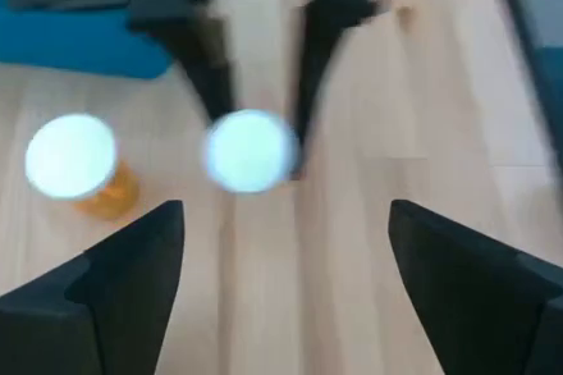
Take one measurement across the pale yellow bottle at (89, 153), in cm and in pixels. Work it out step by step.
Physical size ≈ 4.2 cm
Edge pixels: (70, 200), (103, 122)
Size in pixels = sqrt((103 - 70)^2 + (200 - 122)^2) = 85 px
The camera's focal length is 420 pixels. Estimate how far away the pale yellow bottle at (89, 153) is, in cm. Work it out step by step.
Distance = focal length * physical size / size in pixels = 420 * 4.2 / 85 = 20.8 cm
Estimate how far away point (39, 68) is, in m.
0.298
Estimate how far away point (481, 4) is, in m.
0.338
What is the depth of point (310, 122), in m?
0.165
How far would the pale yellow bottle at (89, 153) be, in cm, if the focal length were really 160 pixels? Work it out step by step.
Distance = focal length * physical size / size in pixels = 160 * 4.2 / 85 = 7.9 cm
